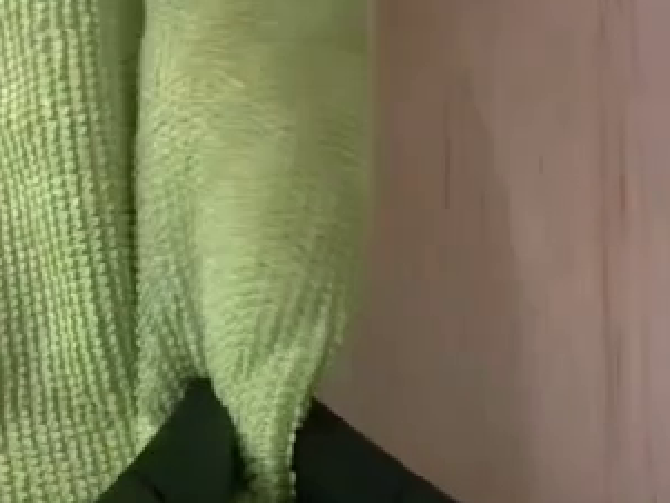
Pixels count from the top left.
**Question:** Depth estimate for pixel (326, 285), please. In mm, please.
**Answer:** 92 mm or so.

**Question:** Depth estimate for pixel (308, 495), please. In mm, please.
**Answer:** 77 mm or so.

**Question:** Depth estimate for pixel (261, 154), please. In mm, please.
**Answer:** 96 mm or so.

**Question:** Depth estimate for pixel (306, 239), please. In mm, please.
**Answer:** 93 mm or so.

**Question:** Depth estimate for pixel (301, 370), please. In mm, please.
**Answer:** 86 mm or so.

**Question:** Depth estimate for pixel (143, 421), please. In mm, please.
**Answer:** 93 mm or so.

